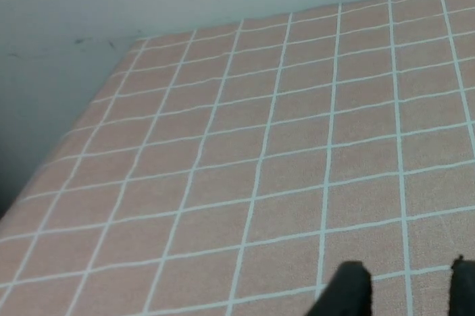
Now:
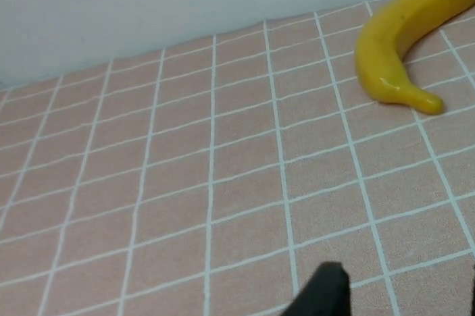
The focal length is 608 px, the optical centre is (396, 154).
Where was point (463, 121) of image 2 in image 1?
out of view
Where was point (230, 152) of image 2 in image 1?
[349, 119]
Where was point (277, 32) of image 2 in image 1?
[401, 5]
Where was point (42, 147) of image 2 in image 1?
[175, 95]
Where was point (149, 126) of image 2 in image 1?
[274, 86]
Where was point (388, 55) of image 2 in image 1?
out of view
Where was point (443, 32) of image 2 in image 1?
out of view
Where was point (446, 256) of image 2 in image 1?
out of view
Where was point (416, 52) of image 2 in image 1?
out of view
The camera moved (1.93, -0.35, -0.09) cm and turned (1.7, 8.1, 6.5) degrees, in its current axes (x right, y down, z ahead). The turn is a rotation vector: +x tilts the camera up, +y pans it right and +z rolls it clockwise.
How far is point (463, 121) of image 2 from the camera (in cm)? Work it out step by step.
In image 1: out of view, so can't triangulate
Estimated depth: about 38.9 cm
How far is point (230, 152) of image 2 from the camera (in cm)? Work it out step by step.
In image 1: (349, 119)
Lens distortion: small
Corrected for the turn = (349, 119) rotated by (-1.7, -8.1, -6.5) degrees = (259, 147)
Shift in x = 259 - 230 = 29 px
Pixels from centre = 259 - 396 = -137 px
Depth = (focal length * move right - pixels from centre * move ahead) / shift = (608 * 1.93 - (-137) * (-0.09)) / 29 = (1173.44 - 12.33) / 29 = 1161.11 / 29 = 40.0 cm
